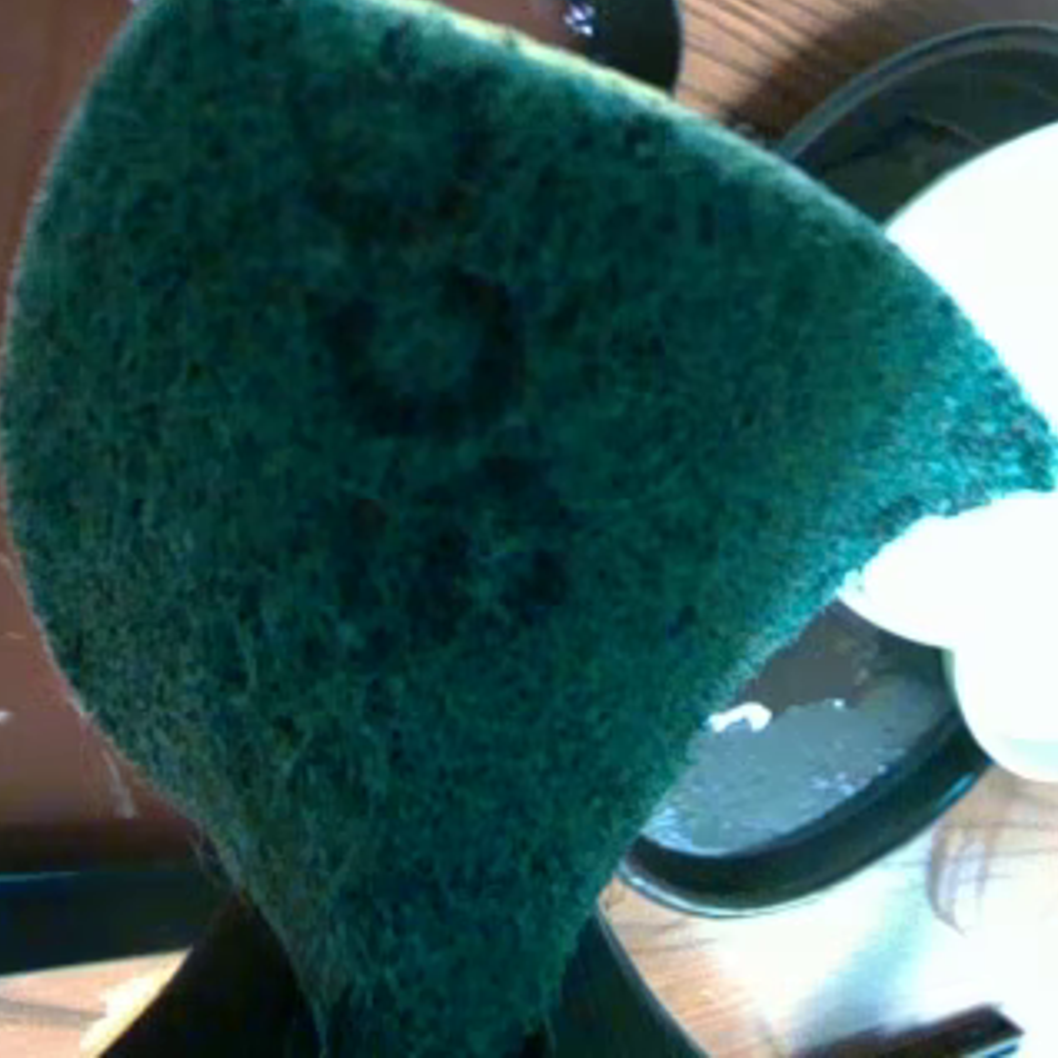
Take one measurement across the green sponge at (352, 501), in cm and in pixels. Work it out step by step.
True size ≈ 5.5 cm
Endpoints: (121, 746), (708, 124)
Apparent size = √((708 - 121)² + (746 - 124)²) = 855 px
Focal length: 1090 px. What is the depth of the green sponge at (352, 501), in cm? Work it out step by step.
Distance = focal length · true size / apparent size = 1090 · 5.5 / 855 = 7.0 cm
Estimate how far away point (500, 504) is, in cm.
6.4
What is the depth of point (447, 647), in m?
0.065
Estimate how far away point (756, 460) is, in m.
0.065
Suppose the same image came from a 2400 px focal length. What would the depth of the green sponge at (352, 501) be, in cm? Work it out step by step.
Distance = focal length · true size / apparent size = 2400 · 5.5 / 855 = 15.4 cm
